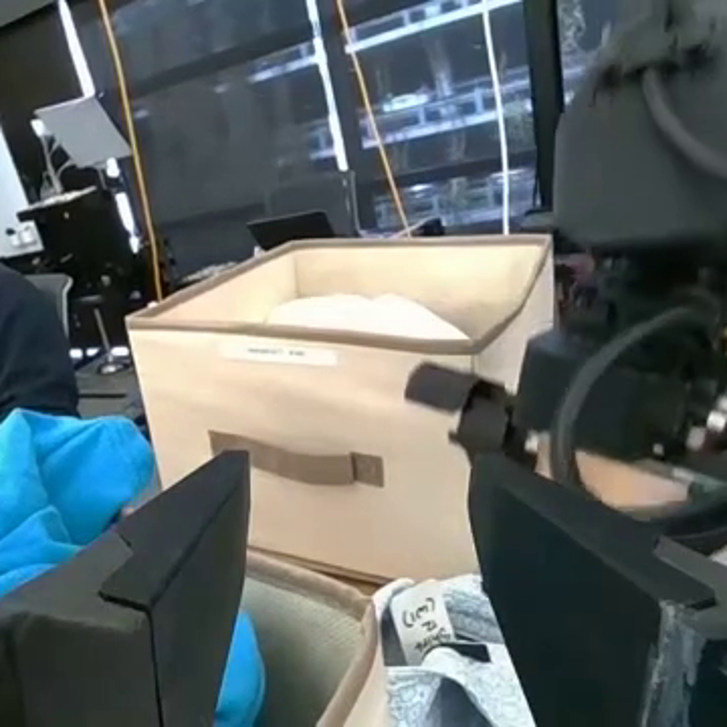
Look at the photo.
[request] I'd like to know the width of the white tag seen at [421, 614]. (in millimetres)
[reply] 31 millimetres.
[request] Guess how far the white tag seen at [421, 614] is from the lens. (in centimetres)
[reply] 39.4 centimetres.
